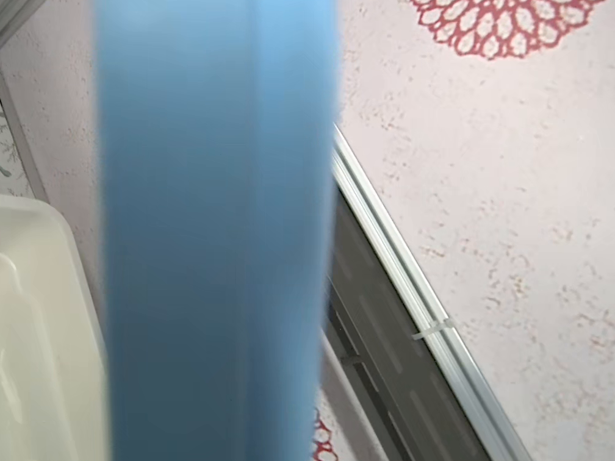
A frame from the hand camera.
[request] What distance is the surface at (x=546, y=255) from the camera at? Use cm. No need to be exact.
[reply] 47 cm
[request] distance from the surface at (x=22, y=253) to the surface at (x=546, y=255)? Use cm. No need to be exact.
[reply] 49 cm
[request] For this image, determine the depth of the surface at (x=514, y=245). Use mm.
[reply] 471 mm
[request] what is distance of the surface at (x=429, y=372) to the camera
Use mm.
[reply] 455 mm
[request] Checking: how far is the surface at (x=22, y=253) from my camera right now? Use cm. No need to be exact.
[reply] 32 cm
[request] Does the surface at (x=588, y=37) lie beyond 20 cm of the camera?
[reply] Yes
